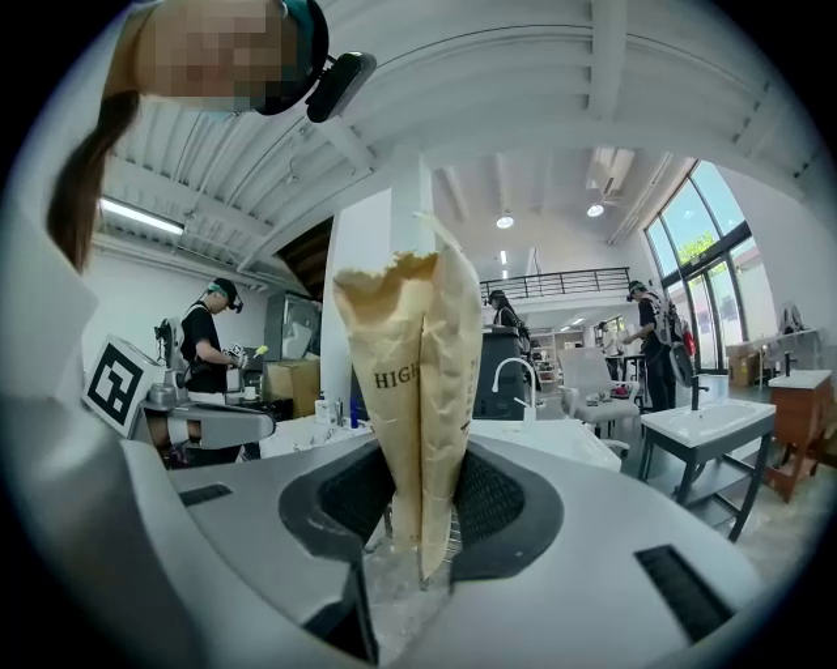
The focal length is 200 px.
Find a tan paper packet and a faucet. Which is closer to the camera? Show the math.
Tan paper packet: pixel (451, 335), depth ≈ 6.2 cm
Faucet: pixel (530, 414), depth ≈ 83.8 cm
Depths: 6.2 < 83.8
Answer: tan paper packet
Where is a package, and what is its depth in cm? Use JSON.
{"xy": [294, 379], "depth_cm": 141.6}
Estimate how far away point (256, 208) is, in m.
1.724
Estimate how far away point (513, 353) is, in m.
1.152
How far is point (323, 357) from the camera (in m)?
1.586
